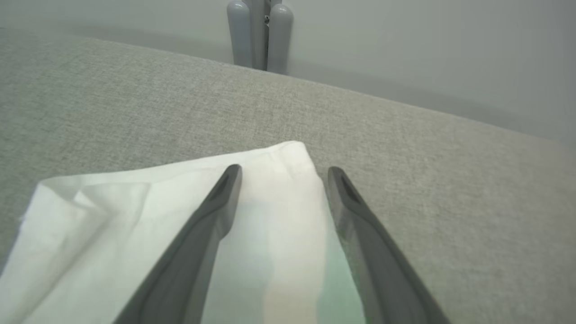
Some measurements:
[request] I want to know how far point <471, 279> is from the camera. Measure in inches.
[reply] 4.6 inches, roughly.
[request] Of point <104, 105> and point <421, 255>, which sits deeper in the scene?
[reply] Point <104, 105>.
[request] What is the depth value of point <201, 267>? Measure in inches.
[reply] About 2.5 inches.
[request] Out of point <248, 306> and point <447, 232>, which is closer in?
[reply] Point <248, 306> is closer to the camera.
